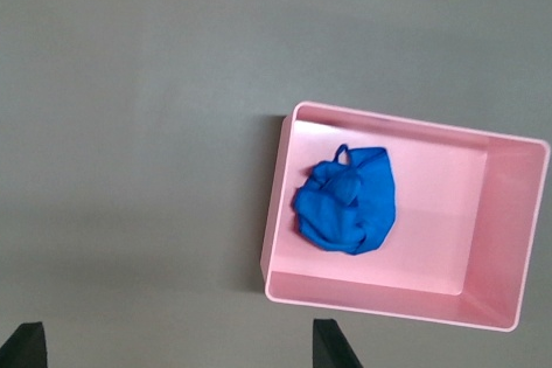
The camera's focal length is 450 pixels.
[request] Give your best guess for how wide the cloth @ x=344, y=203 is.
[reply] ~14.1 centimeters.
